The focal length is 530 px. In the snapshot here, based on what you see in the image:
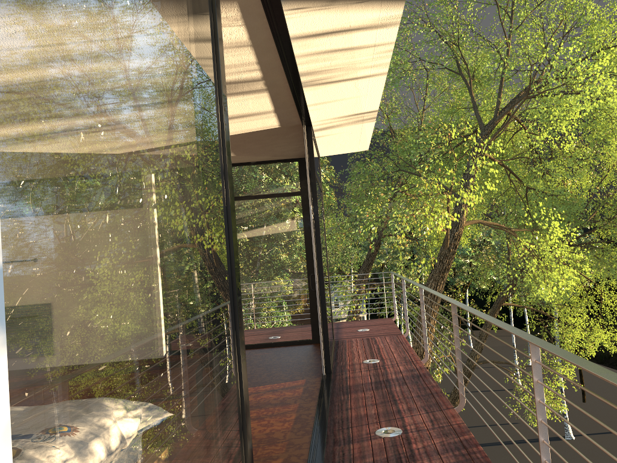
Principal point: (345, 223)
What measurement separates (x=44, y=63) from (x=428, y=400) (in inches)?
159

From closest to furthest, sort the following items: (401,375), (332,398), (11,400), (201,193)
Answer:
(11,400) → (201,193) → (332,398) → (401,375)

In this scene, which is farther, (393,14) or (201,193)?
(393,14)

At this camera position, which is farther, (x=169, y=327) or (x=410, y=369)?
(x=410, y=369)

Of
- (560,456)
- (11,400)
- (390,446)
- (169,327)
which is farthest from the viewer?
(390,446)

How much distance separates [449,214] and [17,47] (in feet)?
29.1

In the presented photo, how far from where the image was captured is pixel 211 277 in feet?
2.92

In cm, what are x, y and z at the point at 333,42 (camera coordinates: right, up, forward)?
(-8, 117, 344)

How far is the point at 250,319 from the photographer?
7.08 meters

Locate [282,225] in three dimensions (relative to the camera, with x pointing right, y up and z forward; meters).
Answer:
(-0.84, -0.02, 7.14)

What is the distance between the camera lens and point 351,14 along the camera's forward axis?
10.1 ft

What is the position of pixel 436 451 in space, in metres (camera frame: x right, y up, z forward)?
(0.52, -1.32, 3.08)

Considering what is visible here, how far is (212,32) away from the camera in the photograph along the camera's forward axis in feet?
3.48

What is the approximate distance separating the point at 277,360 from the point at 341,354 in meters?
0.74

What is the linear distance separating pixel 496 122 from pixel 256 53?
32.7 feet

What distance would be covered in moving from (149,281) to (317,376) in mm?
4809

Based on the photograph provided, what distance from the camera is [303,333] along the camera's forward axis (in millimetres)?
7070

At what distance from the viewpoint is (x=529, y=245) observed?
1037 centimetres

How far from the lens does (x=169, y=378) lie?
65cm

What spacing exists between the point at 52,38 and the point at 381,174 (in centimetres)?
1142

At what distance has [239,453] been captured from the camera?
99 cm

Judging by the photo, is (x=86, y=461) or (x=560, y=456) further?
(x=560, y=456)

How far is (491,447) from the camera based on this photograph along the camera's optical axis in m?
28.8
